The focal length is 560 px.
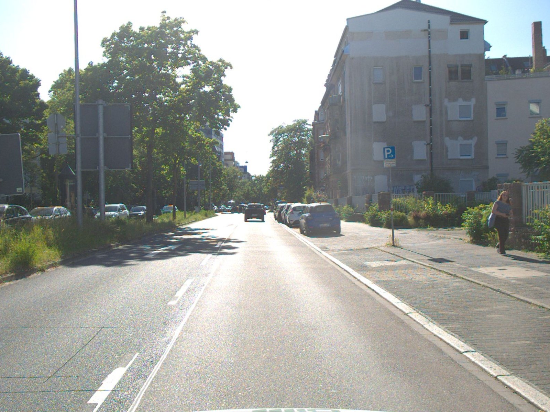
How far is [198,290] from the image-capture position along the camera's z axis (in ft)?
31.9

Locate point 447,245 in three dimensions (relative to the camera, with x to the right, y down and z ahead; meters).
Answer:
(5.51, 1.21, 17.89)

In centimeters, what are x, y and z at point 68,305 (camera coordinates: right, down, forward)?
(-310, 142, 829)

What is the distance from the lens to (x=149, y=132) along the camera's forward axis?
110 ft

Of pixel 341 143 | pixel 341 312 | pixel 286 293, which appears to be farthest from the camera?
pixel 341 143

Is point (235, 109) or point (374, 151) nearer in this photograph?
point (235, 109)

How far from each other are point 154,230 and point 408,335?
22403mm

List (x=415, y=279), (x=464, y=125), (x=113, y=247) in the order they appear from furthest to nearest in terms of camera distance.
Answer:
(x=464, y=125) > (x=113, y=247) > (x=415, y=279)

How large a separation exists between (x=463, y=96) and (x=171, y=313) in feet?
173

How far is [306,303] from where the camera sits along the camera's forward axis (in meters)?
8.75

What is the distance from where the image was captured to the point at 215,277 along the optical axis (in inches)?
450

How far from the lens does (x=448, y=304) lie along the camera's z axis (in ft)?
28.2

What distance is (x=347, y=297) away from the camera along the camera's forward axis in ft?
30.8

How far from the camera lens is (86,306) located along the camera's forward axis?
8212 mm

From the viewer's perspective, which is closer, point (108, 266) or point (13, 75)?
point (108, 266)

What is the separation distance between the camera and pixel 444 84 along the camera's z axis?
55147 millimetres

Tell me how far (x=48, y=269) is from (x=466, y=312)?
30.4ft

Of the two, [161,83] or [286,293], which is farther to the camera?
[161,83]

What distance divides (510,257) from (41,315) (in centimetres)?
1091

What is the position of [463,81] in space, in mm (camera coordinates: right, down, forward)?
(18662, -11754, 55064)

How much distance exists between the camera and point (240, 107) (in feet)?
111

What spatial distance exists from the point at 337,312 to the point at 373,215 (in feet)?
81.6

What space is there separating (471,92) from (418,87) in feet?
17.4
